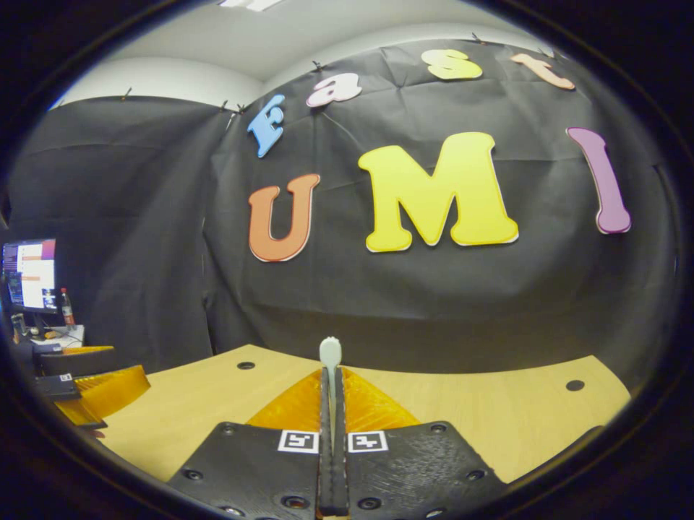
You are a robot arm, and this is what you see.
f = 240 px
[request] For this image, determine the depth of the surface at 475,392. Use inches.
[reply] The surface at 475,392 is at a depth of 14.1 inches.
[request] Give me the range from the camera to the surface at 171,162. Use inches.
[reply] Relative to the camera, the surface at 171,162 sits at a depth of 30.5 inches.
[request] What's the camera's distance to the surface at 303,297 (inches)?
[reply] The range from the camera to the surface at 303,297 is 25.3 inches.
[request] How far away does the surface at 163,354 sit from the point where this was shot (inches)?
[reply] The camera is separated from the surface at 163,354 by 26.4 inches.
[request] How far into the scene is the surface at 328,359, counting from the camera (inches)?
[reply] The depth at the surface at 328,359 is 5.4 inches.
